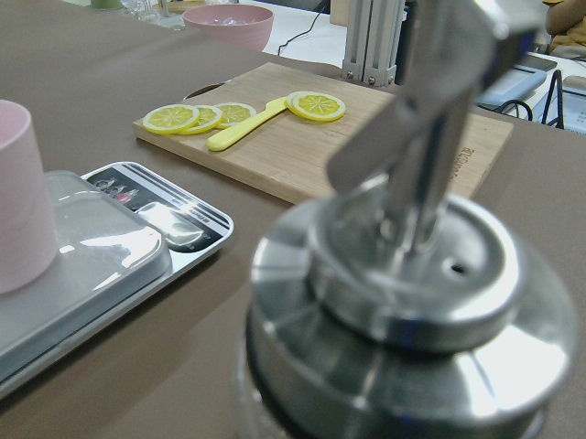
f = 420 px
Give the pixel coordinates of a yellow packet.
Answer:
I'd need a view that shows the yellow packet, and this one doesn't.
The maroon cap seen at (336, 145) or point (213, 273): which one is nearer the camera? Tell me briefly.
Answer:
No maroon cap in view, so I can't say.
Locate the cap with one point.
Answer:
(412, 311)
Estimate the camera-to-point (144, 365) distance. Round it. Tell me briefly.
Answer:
Close to 24 cm.
